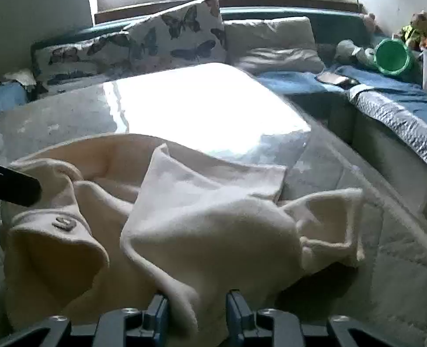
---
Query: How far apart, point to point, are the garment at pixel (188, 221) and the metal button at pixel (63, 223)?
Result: roughly 6.2 centimetres
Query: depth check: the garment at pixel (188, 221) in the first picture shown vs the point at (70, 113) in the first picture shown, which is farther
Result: the point at (70, 113) in the first picture shown
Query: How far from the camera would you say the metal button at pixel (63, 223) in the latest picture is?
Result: roughly 14.8 centimetres
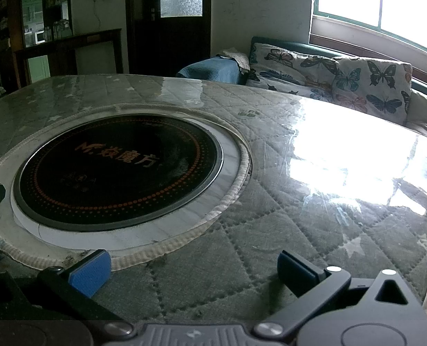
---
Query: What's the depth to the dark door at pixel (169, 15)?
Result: roughly 230.0 centimetres
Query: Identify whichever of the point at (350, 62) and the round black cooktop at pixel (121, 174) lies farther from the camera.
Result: the point at (350, 62)
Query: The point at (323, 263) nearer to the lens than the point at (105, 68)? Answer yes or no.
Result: yes
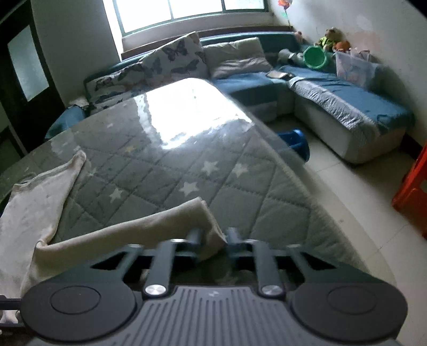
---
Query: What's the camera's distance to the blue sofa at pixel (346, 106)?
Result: roughly 92.0 centimetres
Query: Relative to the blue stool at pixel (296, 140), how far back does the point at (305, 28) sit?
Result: roughly 49.0 centimetres
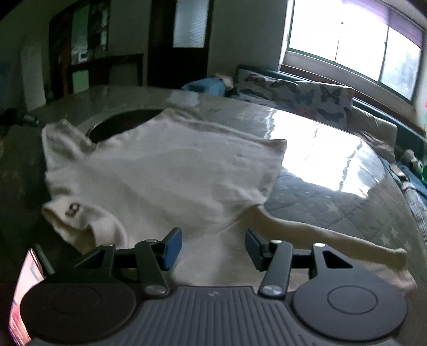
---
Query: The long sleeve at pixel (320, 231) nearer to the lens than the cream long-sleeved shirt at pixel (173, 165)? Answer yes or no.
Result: yes
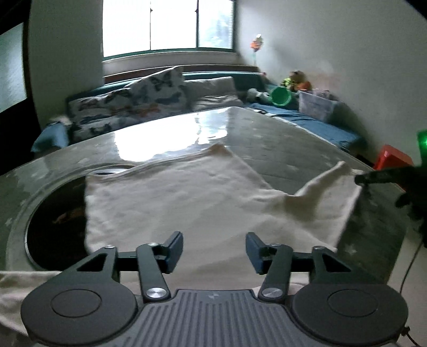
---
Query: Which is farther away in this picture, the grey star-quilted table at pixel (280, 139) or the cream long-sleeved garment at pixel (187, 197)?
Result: the grey star-quilted table
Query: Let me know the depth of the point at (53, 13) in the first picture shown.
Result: roughly 175.6 centimetres
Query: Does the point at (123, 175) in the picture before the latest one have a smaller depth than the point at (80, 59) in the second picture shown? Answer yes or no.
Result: yes
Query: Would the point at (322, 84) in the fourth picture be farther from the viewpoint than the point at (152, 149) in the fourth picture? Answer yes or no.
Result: yes
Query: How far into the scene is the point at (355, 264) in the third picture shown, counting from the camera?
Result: roughly 12.8 centimetres
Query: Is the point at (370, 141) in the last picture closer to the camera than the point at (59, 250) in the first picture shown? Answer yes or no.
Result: no
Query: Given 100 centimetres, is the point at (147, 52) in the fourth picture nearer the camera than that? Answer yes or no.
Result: no
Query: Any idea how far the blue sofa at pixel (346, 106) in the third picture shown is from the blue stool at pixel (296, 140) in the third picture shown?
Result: roughly 40.5 centimetres
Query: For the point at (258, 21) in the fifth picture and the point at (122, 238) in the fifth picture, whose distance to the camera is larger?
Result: the point at (258, 21) in the fifth picture
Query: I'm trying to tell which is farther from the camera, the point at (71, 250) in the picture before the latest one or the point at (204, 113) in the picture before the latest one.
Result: the point at (204, 113) in the picture before the latest one
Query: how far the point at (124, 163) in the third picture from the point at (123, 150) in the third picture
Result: roughly 4.3 centimetres
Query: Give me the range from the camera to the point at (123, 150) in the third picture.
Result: roughly 31.5 centimetres
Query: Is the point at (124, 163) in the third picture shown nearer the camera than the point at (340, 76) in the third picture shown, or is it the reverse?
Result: the point at (124, 163) in the third picture shown
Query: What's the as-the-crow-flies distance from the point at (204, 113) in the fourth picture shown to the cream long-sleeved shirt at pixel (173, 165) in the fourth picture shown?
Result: roughly 25.2 centimetres
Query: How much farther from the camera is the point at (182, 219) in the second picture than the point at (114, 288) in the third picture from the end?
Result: 13.5 centimetres
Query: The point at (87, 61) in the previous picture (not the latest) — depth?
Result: roughly 186.3 centimetres
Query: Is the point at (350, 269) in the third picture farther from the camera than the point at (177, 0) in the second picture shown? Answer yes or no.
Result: no
